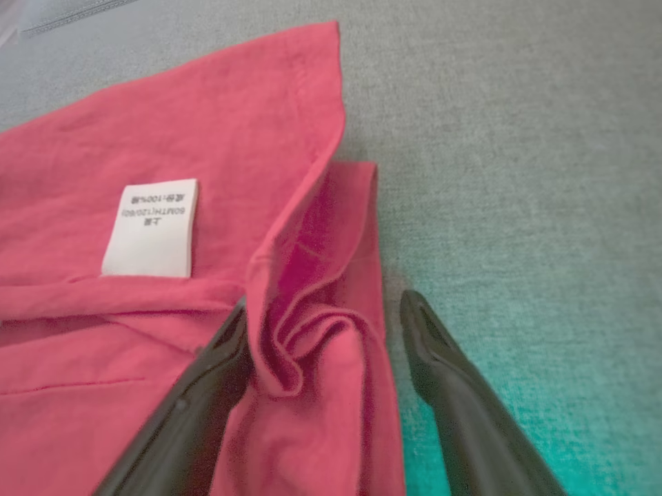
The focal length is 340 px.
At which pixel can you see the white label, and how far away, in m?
(152, 229), 0.111 m

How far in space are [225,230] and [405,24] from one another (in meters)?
0.134

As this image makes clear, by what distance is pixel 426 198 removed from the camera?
0.115m

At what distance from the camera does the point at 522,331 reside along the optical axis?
9.1cm

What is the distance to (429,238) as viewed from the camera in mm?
108

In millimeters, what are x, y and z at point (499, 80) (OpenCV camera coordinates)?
(66, -65, 136)

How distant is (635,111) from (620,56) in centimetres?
3.2

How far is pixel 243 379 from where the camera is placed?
0.085 meters

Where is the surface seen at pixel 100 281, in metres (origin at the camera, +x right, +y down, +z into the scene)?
(-0.074, 0.011, 0.107)

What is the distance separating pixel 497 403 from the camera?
67mm

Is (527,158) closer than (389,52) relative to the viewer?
Yes

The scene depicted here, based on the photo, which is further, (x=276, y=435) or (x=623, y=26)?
(x=623, y=26)

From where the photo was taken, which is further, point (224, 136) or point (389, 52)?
point (389, 52)

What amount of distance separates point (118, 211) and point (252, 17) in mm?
146

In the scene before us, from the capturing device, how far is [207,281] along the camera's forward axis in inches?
4.05

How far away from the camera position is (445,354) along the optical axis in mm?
79

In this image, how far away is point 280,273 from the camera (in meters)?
0.099

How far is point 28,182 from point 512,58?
0.637 feet
